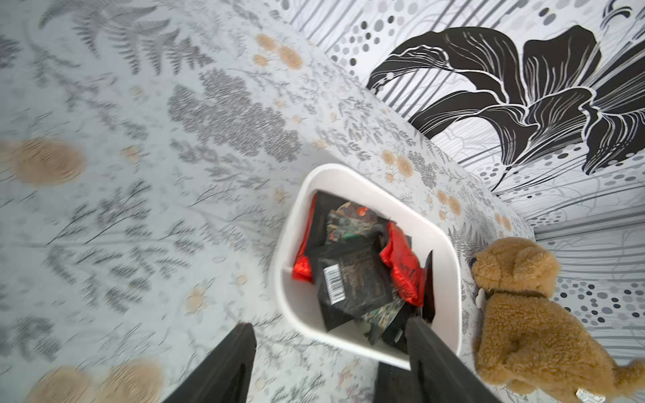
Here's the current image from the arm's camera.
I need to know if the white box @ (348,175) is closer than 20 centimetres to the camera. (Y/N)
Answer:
N.
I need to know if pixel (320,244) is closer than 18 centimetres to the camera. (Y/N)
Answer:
N.
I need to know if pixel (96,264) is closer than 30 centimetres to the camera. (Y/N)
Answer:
Y.
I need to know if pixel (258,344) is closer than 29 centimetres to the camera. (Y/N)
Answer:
Y.
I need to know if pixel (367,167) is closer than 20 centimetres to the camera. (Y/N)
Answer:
N.
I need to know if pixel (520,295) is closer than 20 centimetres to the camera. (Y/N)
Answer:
N.
